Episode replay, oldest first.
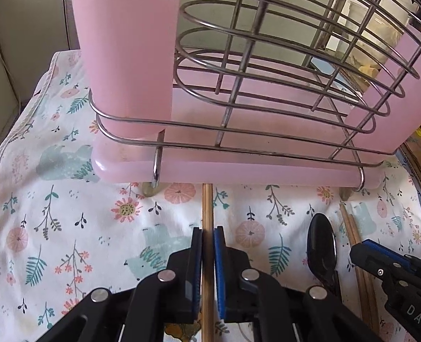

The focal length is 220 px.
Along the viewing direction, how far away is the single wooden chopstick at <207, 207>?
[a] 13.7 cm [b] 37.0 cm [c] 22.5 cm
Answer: a
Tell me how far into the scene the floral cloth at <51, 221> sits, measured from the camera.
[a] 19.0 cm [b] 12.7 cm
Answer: b
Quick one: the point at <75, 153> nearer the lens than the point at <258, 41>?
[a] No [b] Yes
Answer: a
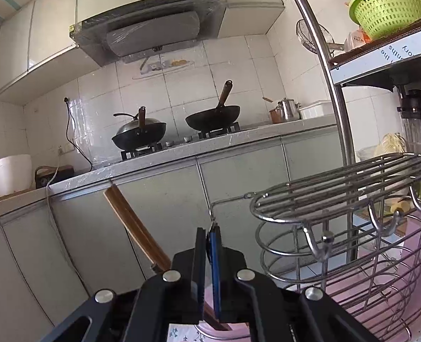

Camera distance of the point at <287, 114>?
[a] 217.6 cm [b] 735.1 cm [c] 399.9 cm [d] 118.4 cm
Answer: d
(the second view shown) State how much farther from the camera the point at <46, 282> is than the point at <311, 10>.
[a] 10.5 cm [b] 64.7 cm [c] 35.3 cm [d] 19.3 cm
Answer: d
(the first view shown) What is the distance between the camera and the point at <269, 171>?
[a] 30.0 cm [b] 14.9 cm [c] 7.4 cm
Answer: b
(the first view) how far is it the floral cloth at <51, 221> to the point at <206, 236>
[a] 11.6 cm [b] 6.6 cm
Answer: a
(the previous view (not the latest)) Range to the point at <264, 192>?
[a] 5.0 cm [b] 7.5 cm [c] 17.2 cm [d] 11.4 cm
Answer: c
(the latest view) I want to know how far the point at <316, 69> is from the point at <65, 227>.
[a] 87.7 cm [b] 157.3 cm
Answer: b
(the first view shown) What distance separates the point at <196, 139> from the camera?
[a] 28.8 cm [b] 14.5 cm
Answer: b
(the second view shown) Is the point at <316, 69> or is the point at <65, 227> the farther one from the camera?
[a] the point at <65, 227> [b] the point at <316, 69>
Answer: b
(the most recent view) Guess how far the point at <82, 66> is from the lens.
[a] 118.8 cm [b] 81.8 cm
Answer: a
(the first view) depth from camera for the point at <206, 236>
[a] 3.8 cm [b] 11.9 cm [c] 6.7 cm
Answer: b
